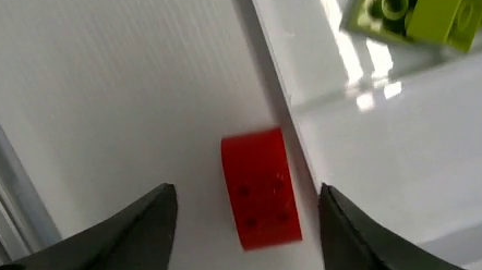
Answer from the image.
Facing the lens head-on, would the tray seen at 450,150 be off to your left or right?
left
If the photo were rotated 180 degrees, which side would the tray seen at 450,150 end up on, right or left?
left
